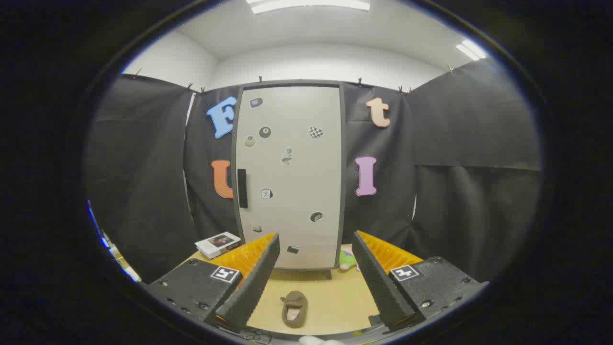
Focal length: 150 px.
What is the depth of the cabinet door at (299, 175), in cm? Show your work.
Actual span ≈ 38.1 cm
Edge pixels: (233, 175), (345, 175)
Span in the image = 345 − 233 = 112 px
Distance = focal length × actual span ÷ span in the image = 150 × 38.1 ÷ 112 = 51.0 cm
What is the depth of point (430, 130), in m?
0.737
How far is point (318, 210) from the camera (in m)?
0.508
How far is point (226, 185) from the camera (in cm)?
98.5
